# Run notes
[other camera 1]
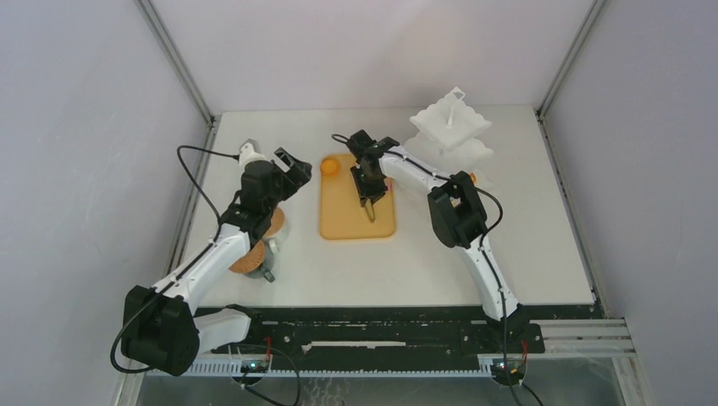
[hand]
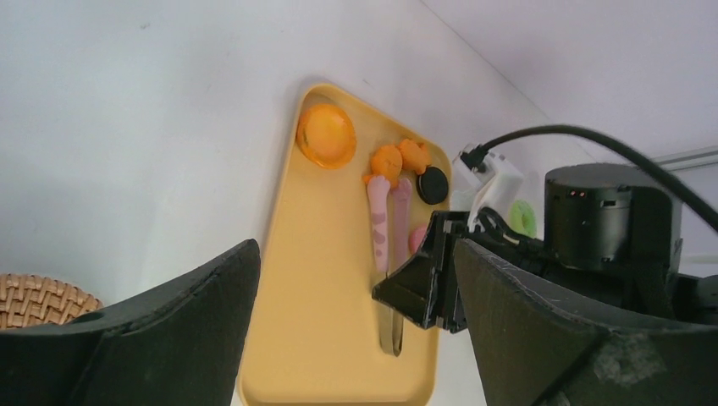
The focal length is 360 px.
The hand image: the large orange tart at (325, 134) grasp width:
6.1 centimeters
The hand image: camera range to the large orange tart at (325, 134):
35.0 centimeters
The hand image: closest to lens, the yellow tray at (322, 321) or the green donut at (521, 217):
The yellow tray
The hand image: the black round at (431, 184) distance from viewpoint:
44.5 centimeters
